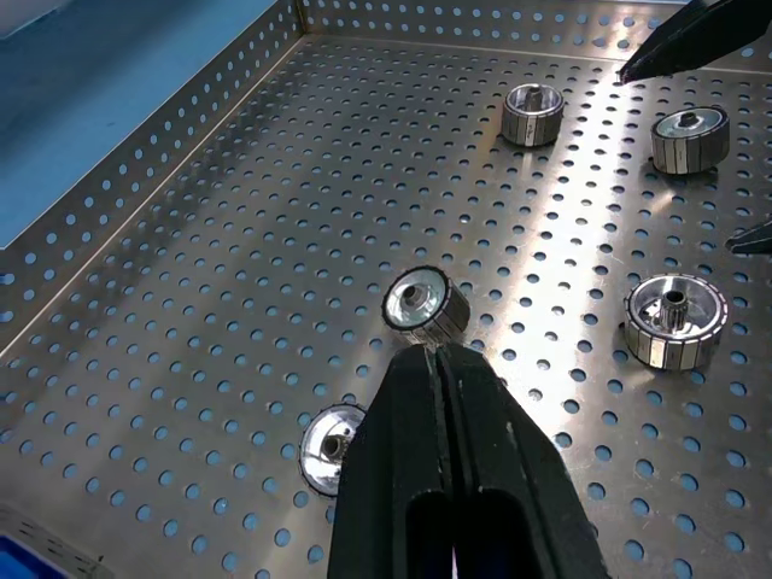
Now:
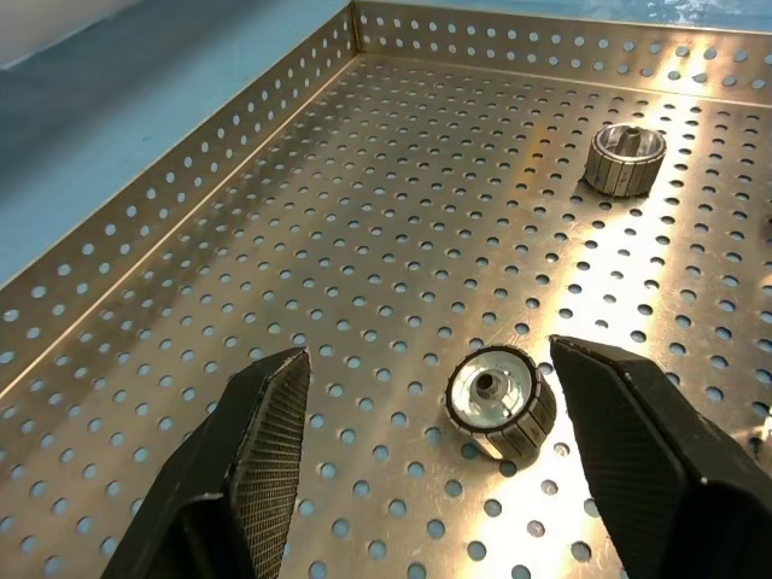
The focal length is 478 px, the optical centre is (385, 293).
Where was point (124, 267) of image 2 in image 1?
[104, 235]
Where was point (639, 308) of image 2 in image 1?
[542, 234]
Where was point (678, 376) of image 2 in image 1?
[569, 284]
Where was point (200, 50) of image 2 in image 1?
[154, 37]
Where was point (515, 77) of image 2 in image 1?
[445, 49]
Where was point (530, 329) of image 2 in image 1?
[454, 258]
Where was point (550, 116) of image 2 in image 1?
[475, 82]
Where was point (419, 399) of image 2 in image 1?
[363, 319]
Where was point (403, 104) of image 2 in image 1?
[346, 78]
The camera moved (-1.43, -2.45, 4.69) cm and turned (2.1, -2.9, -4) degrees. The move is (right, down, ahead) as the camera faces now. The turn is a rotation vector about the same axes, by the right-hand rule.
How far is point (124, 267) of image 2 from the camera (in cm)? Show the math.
Same point in image 1: (104, 235)
Lens distortion: small
Corrected for the turn = (104, 235) rotated by (-2.1, 2.9, 4) degrees = (141, 236)
Shift in y = 236 - 267 = -31 px
Pixels from centre = 236 - 293 = -57 px
Depth = (focal length * move down - pixels from centre * move ahead) / shift = (478 * (-2.45) - (-57) * 4.69) / (-31) = (-1171.1 - (-267.33)) / (-31) = -903.77 / (-31) = 29.2 cm
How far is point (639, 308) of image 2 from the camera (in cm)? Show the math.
Same point in image 1: (542, 234)
Lens distortion: small
Corrected for the turn = (542, 234) rotated by (-2.1, 2.9, 4) degrees = (572, 263)
Shift in x = 572 - 639 = -67 px
Pixels from centre = 572 - 385 = 187 px
Depth = (focal length * move right - pixels from centre * move ahead) / shift = (478 * (-1.43) - 187 * 4.69) / (-67) = (-683.54 - 877.03) / (-67) = -1560.57 / (-67) = 23.3 cm
